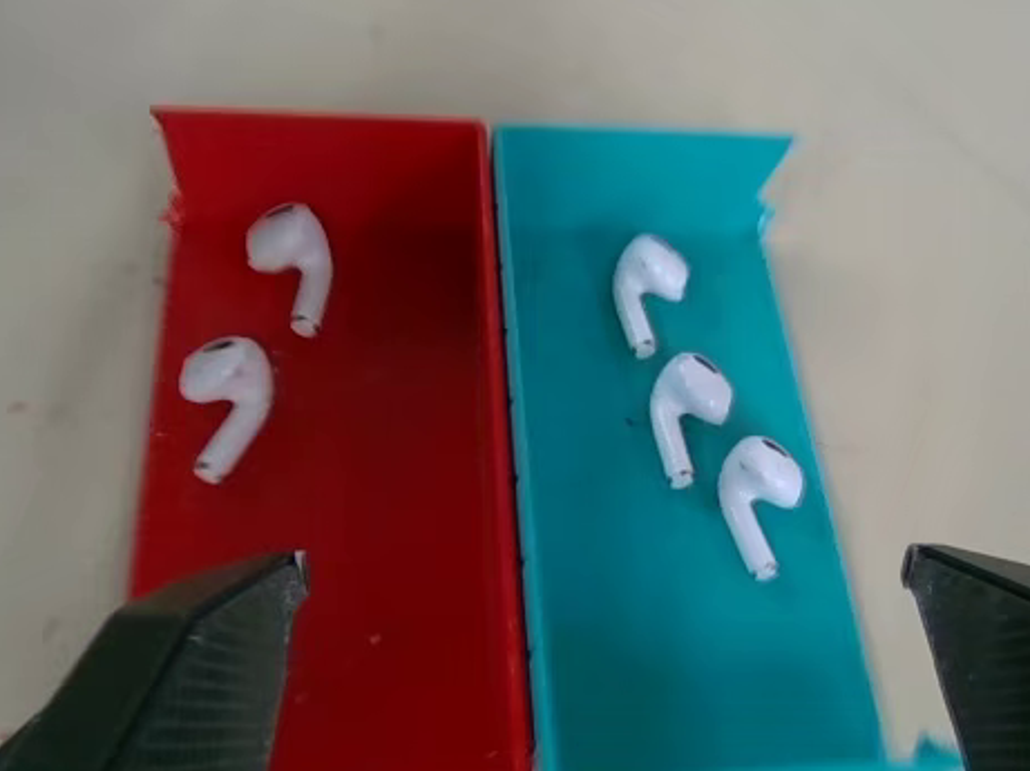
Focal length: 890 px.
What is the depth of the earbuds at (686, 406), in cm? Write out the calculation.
Physical size: about 2.7 cm
Endpoints: (659, 457), (710, 365)
Apparent size = sqrt((710 - 659)^2 + (457 - 365)^2) = 105 px
Distance = focal length * physical size / apparent size = 890 * 2.7 / 105 = 22.9 cm
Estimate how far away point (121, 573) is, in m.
0.193
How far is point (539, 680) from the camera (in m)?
0.148
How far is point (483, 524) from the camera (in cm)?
20.2
